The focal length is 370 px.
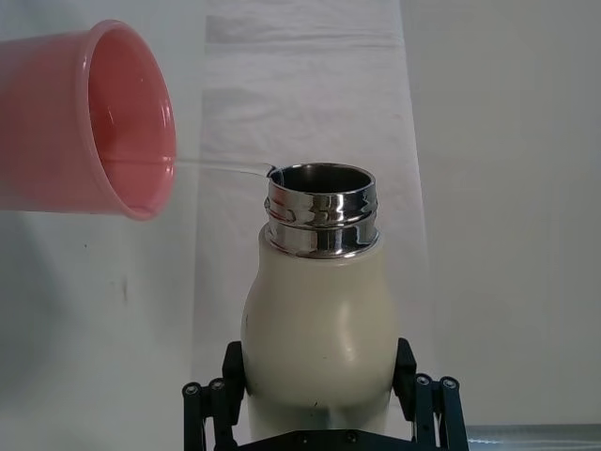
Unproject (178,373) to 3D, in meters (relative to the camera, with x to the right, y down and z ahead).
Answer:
(-0.127, 0.145, 0.375)

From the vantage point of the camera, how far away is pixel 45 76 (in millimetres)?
101

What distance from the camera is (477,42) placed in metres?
0.644

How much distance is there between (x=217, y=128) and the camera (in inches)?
22.02

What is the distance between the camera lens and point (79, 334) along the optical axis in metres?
0.221

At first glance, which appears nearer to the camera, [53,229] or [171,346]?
[53,229]

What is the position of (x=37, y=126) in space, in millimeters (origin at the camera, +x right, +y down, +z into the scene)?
(-74, -29, 102)

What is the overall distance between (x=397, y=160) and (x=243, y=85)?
264 millimetres

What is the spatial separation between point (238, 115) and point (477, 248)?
1.612 ft

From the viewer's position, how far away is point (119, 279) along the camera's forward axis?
0.269 meters

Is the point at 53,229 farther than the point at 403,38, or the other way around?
the point at 403,38

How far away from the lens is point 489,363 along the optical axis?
0.685 m

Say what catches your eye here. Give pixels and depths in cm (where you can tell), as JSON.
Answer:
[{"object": "thermos", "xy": [318, 320], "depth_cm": 13.9}, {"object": "cup lid", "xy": [90, 122]}]

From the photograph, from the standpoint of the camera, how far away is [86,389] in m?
0.224

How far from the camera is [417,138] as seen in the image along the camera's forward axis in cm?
67.5

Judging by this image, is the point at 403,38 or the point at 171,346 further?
the point at 403,38

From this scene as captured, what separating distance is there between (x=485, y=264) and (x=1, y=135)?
0.734 meters

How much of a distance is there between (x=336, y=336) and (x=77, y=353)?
0.170 m
